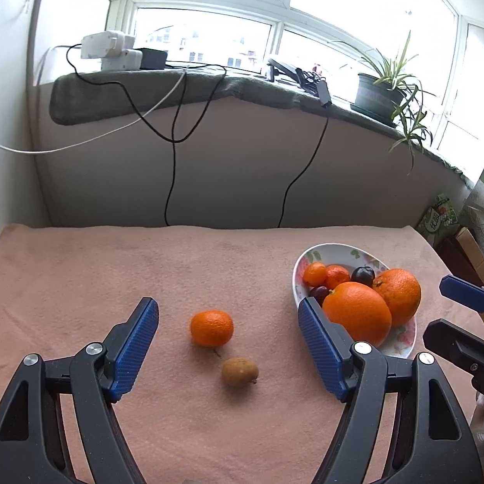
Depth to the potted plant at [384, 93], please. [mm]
Roughly 421 mm.
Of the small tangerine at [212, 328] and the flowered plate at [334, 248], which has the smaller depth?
Closer: the small tangerine
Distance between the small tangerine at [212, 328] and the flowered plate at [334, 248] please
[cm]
Straight line: 19.8 cm.
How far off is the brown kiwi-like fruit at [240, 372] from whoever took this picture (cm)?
Around 16.5 cm.
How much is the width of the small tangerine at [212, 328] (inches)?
Somewhere near 1.5 in.
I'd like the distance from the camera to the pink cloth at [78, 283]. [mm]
It's about 217 mm away.
